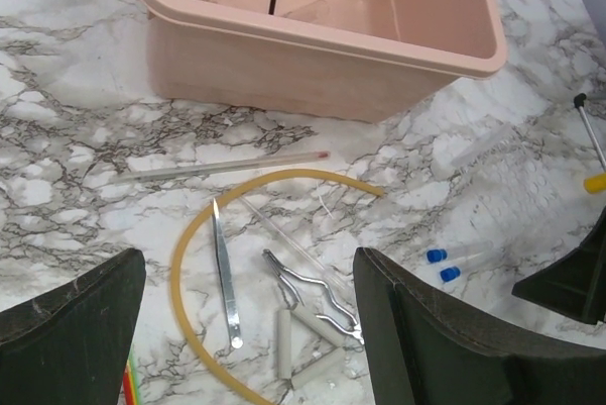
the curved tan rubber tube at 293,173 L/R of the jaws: right
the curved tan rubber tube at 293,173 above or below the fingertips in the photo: above
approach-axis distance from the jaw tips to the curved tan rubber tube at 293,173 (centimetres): 20.4
